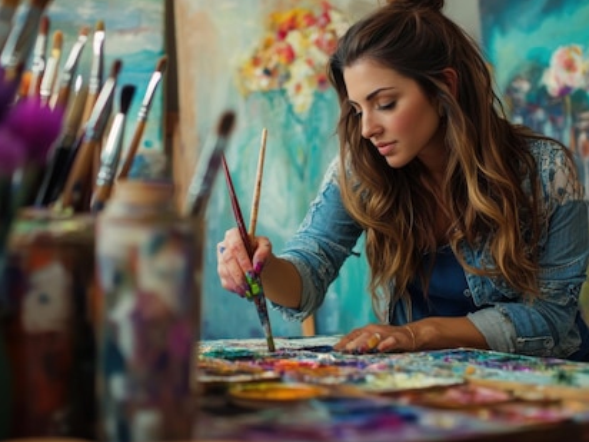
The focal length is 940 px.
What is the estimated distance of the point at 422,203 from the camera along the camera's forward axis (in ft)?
6.96

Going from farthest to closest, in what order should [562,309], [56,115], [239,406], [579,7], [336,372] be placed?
1. [579,7]
2. [562,309]
3. [336,372]
4. [239,406]
5. [56,115]

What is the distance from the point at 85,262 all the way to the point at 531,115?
9.44 feet

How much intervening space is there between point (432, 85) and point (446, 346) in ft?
2.15

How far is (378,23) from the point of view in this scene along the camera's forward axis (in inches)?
80.2

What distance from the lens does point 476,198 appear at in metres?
1.94

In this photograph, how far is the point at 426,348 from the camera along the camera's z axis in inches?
63.3

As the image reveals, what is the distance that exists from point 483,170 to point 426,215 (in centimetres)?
19

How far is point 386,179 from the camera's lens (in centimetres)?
214

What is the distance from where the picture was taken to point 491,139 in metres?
2.01

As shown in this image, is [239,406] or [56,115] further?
[239,406]

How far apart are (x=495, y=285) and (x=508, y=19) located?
1.97m

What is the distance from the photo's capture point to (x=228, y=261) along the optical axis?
1727 mm

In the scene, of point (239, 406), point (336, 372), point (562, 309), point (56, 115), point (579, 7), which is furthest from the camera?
point (579, 7)

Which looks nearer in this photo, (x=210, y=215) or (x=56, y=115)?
(x=56, y=115)

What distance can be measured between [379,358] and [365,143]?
835 millimetres

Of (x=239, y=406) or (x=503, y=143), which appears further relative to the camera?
(x=503, y=143)

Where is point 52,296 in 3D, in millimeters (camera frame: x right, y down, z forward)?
(-220, 69, 855)

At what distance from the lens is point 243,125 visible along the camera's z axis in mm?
3558

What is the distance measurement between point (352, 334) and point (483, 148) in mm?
610

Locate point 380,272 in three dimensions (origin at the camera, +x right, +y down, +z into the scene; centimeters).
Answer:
(19, 11, 207)

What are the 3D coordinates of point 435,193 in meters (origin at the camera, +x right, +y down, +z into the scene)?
(0.32, -0.06, 2.11)

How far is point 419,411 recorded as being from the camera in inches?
36.7
